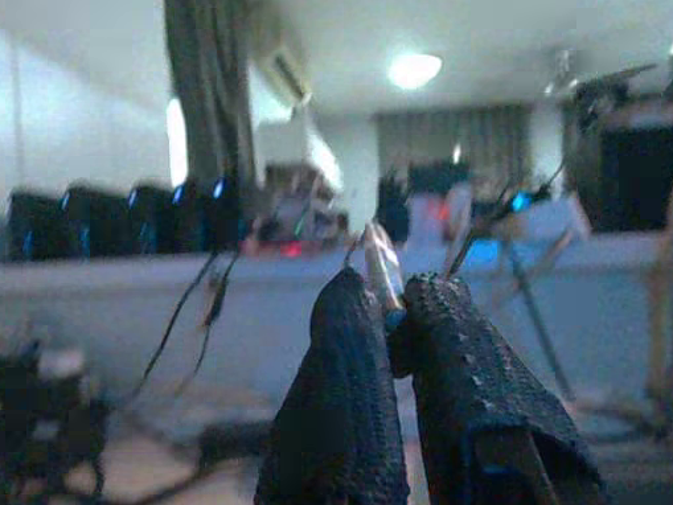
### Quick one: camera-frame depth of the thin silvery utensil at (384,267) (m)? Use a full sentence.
The camera sees the thin silvery utensil at (384,267) at a depth of 0.12 meters.

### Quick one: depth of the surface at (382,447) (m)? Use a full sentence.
The camera sees the surface at (382,447) at a depth of 0.06 meters.

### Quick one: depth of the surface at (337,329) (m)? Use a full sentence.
The camera sees the surface at (337,329) at a depth of 0.08 meters.

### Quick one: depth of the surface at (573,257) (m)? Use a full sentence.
The camera sees the surface at (573,257) at a depth of 0.60 meters.

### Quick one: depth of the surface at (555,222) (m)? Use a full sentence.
The camera sees the surface at (555,222) at a depth of 0.58 meters.

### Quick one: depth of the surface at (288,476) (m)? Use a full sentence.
The camera sees the surface at (288,476) at a depth of 0.06 meters.

